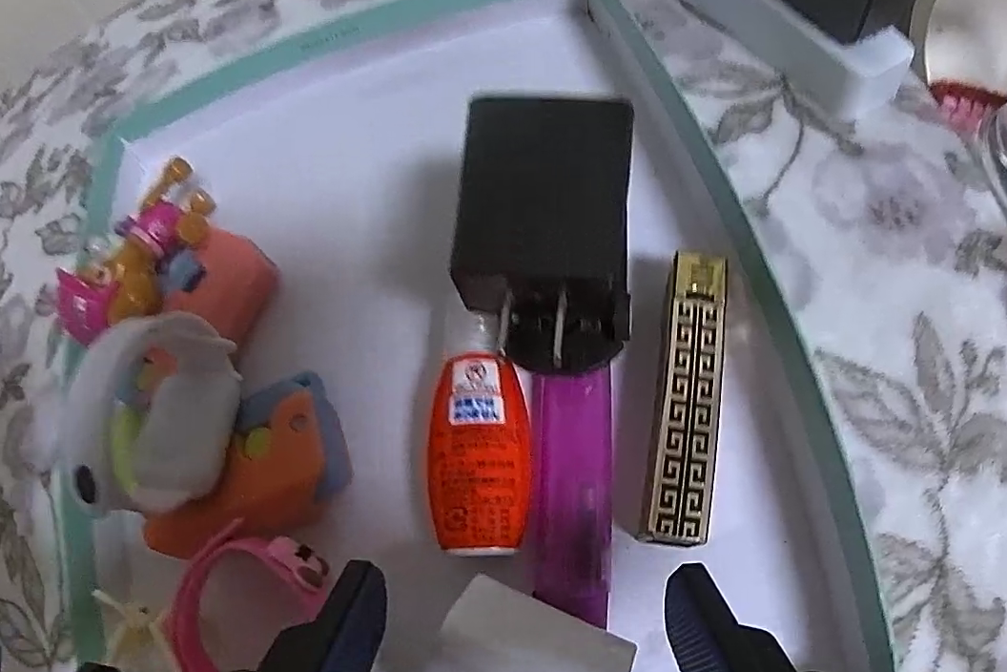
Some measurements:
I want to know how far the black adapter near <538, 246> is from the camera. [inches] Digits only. 4.8
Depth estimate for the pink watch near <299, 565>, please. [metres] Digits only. 0.142
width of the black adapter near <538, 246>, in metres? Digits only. 0.038
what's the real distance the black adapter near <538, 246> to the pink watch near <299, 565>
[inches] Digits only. 3.9
